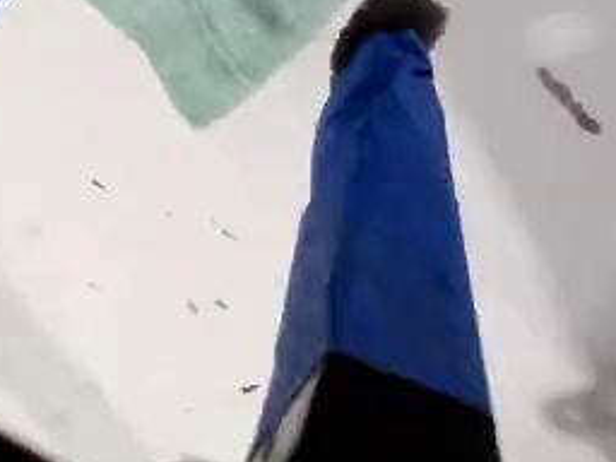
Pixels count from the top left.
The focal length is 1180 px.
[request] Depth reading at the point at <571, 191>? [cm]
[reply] It's 20.1 centimeters away.
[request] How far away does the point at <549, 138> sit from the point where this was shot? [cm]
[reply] I'd say 19.7 centimeters.
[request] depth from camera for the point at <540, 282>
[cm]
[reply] Maybe 21.5 centimeters.
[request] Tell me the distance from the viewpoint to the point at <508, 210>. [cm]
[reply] Maybe 20.8 centimeters.
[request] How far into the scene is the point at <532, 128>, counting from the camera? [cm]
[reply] Around 19.7 centimeters.
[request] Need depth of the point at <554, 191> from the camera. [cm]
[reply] Somewhere near 20.2 centimeters.
